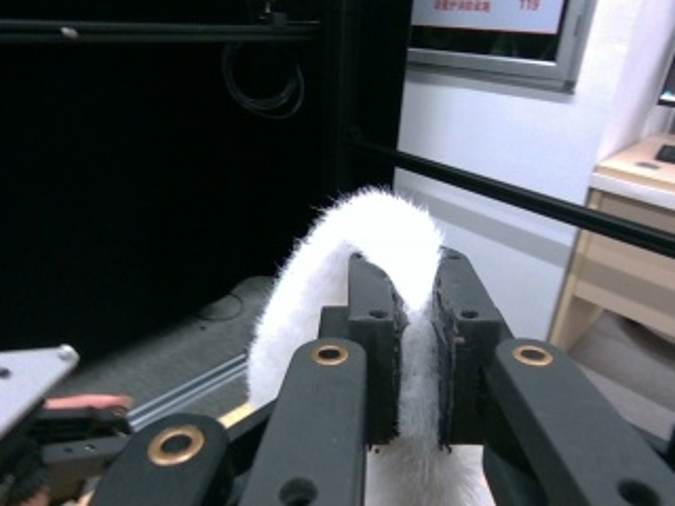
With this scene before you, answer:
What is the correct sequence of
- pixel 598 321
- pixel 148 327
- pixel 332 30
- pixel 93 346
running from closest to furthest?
pixel 332 30 → pixel 93 346 → pixel 148 327 → pixel 598 321

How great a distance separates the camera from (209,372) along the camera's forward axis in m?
1.582

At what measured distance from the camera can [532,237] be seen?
1.392 metres

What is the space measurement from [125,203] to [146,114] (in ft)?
0.874

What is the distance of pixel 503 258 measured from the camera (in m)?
1.494

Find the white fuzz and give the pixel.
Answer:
(384, 254)

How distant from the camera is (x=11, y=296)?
4.158 ft

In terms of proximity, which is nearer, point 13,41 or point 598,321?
point 13,41

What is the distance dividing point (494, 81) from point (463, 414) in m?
1.395

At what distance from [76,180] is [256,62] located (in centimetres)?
60.5

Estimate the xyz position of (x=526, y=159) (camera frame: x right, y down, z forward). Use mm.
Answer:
(554, -275, 1307)

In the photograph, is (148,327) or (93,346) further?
(148,327)

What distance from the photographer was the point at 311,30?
4.224 feet

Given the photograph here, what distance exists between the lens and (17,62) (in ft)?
3.467

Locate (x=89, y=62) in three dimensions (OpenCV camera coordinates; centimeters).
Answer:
(-60.0, -46.5, 114.8)

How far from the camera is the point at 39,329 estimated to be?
4.467 ft

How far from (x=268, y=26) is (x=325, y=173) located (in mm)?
464

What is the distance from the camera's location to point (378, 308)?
0.269 feet
